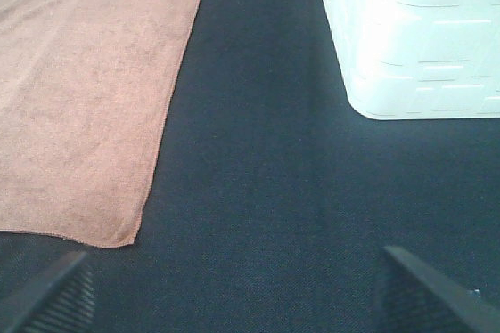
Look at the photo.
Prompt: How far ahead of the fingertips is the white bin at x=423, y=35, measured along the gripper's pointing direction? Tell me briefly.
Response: 11.8 in more.

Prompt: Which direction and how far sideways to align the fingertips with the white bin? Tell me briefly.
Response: It's 6.8 in right.

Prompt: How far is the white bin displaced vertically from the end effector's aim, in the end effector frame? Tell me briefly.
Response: 1.6 in up in the tool frame.

